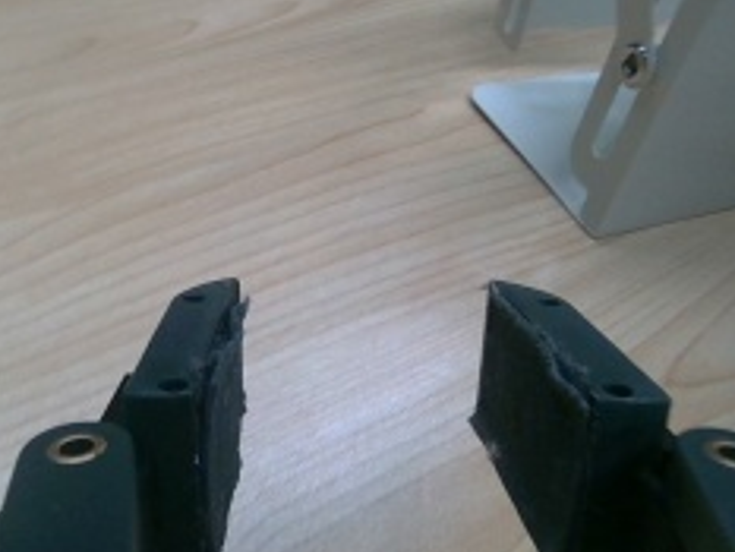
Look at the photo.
Prompt: between the spot at <260, 45> and the spot at <301, 257> which is further from camera
Answer in a sentence.
Response: Comparing the spot at <260, 45> with the spot at <301, 257>, the object at greater depth is the spot at <260, 45>.

Prompt: between the spot at <566, 206> and the spot at <137, 260> which is further from camera
Answer in a sentence.
Response: Comparing the spot at <566, 206> with the spot at <137, 260>, the object at greater depth is the spot at <566, 206>.

Prompt: between the spot at <528, 134> and the spot at <64, 408> which is further from camera
Answer in a sentence.
Response: Comparing the spot at <528, 134> with the spot at <64, 408>, the object at greater depth is the spot at <528, 134>.

Prompt: Calculate the distance from the spot at <64, 408> to the spot at <566, 206>. Answer in a sentence.
Response: The real-world distance between the spot at <64, 408> and the spot at <566, 206> is approximately 16.2 cm.

Prompt: What distance is the spot at <695, 89> from the camera at? Answer in a sentence.
Response: Seen from the camera, the spot at <695, 89> lies at a depth of 20.5 cm.

Prompt: I'd like to know the distance between the spot at <301, 257> and the spot at <260, 45>. Answer in a sentence.
Response: In the real scene, the spot at <301, 257> and the spot at <260, 45> are separated by 12.2 cm, point to point.

